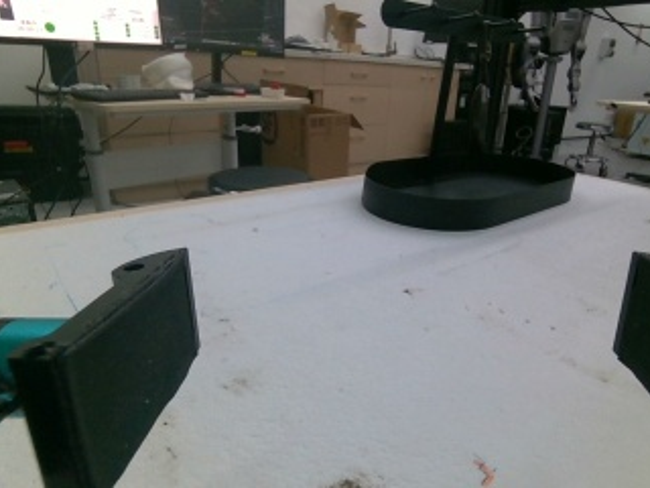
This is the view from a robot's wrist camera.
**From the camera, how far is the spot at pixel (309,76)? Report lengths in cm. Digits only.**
263.1

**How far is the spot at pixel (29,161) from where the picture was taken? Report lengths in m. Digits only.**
2.275

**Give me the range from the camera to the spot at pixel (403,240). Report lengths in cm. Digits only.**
35.9

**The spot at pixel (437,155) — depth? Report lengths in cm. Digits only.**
55.2

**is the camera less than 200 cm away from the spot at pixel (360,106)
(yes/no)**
No

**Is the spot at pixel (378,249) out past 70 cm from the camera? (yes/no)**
No

